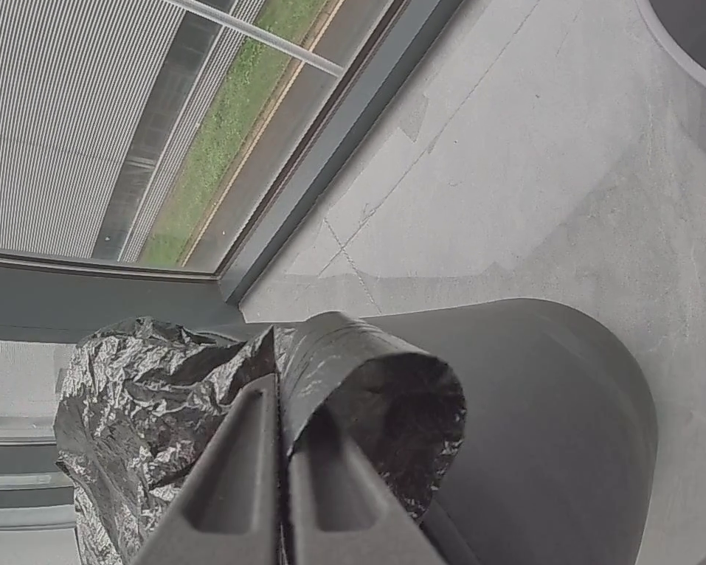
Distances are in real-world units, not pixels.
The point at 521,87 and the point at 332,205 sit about 16 inches from each other.
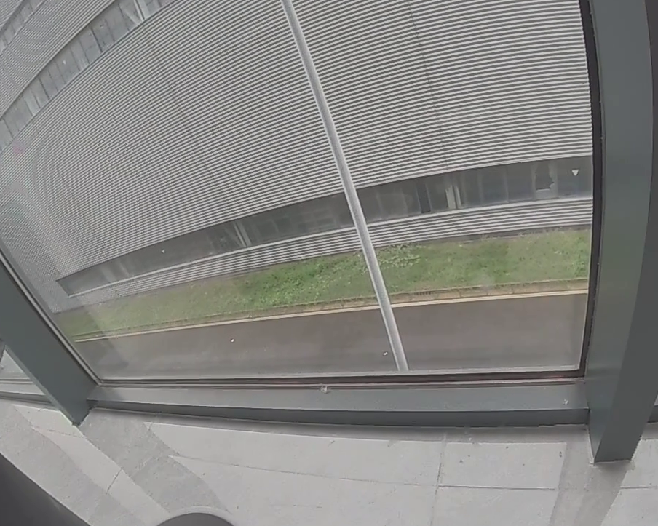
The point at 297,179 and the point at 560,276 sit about 17 inches from each other.
